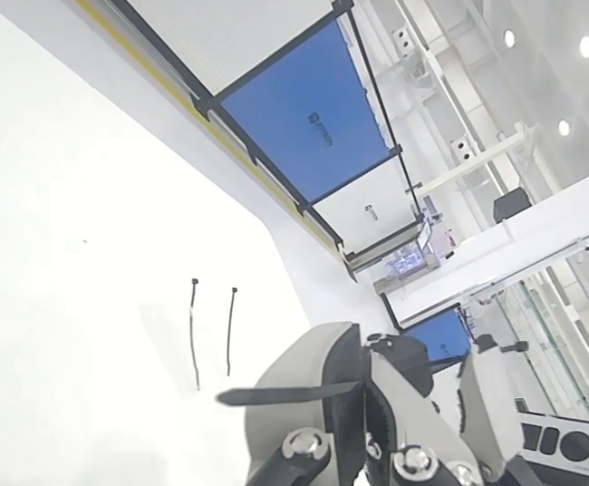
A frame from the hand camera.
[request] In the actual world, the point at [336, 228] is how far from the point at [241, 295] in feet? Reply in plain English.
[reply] Just about 8.4 feet.
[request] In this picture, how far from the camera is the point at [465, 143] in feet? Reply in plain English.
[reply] That's 15.3 feet.
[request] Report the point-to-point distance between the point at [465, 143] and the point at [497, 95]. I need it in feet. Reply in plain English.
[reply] About 2.6 feet.
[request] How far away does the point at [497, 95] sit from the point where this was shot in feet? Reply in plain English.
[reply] Close to 16.1 feet.
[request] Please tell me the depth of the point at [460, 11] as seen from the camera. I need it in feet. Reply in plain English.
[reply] Roughly 17.5 feet.
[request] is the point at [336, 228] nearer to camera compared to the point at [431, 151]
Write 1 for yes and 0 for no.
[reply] 1
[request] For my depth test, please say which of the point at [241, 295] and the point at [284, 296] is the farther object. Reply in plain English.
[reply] The point at [284, 296] is further.
